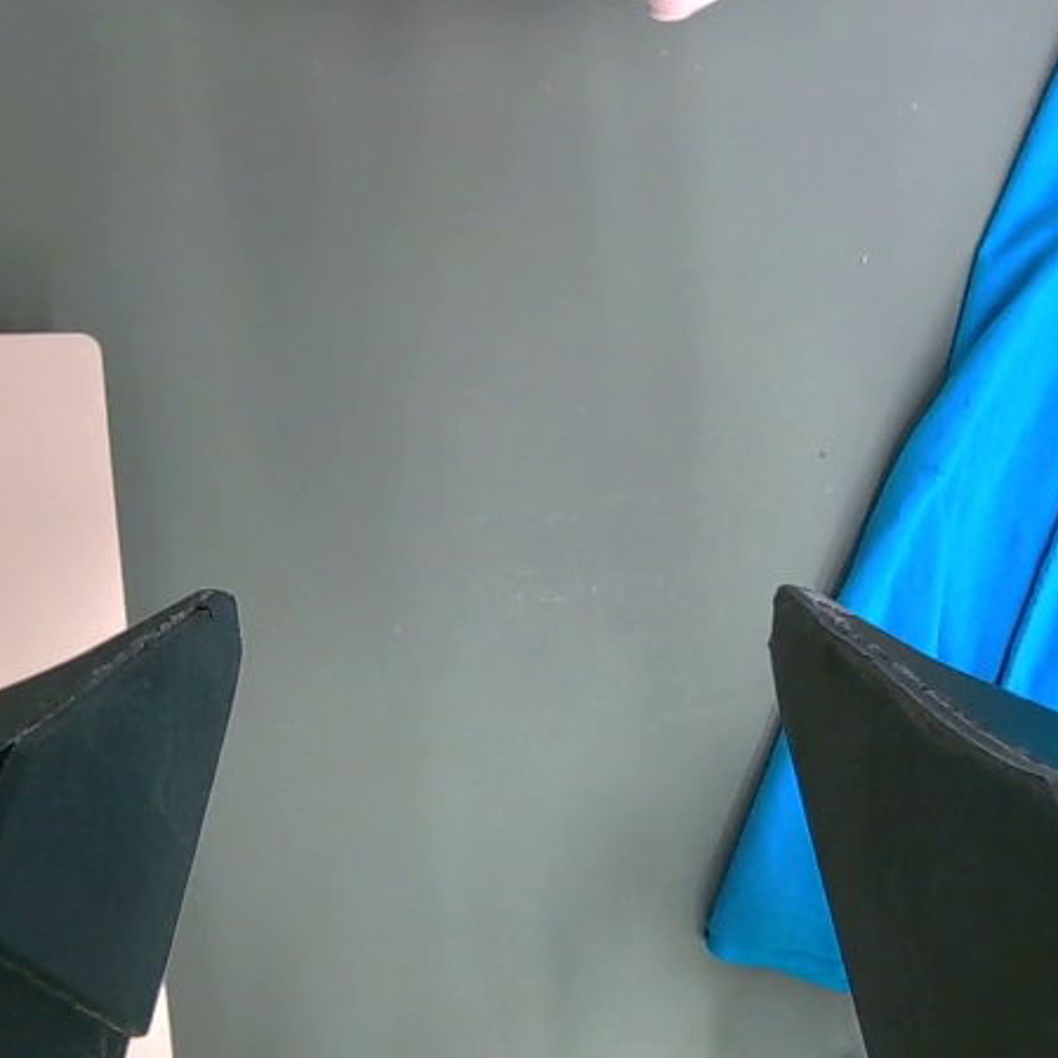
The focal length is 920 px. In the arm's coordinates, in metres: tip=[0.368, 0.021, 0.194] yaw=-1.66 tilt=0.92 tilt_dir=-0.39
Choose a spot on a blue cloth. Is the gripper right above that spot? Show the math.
Blue cloth: pixel (1052, 479)
Spot straight below the gripper: (320, 548)
Gap right in the image ≈ 0.339 m
Gap up in the image ≈ 0.024 m
Image right, in the arm's axes = (cos(yaw), sin(yaw)) = (cos(-1.66), sin(-1.66)) = (-0.089, -0.996)
Image up, in the arm's axes = (-sin(yaw), cos(yaw)) = (0.996, -0.089)
Move = gap right × image right + gap up × image up = 0.339 × (-0.089, -0.996) + 0.024 × (0.996, -0.089) = (-0.006, -0.340) m
Goal = tip + move = (0.368, 0.021) + (-0.006, -0.340) = (0.362, -0.319) m
Distance to move = √((-0.006)² + (-0.340)²) = 0.340 m
Lined up (within 0.02 m)? 0.340 ≥ 0.02, so no
